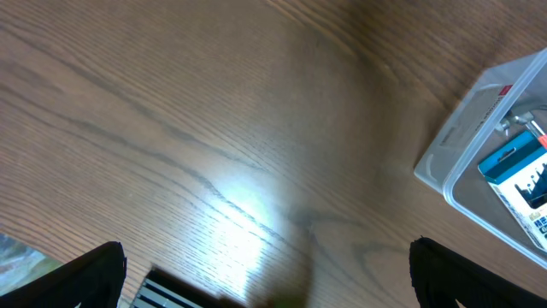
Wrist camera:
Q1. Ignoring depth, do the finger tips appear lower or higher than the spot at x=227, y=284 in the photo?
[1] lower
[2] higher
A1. [2]

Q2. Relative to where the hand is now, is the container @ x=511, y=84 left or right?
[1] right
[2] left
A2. [1]

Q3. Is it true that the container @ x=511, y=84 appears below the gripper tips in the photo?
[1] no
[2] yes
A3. [1]

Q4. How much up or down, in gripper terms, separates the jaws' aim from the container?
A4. Up 0.7 inches.

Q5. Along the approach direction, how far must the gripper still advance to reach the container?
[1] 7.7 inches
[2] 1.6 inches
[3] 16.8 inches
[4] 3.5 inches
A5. [1]

